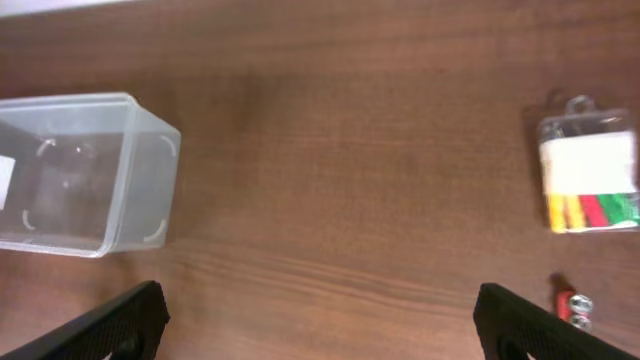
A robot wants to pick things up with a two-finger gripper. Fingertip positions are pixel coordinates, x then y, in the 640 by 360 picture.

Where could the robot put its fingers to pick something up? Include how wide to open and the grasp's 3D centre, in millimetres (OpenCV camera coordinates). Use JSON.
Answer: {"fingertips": [[546, 311], [597, 302]], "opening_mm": 42, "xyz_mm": [231, 116, 292]}

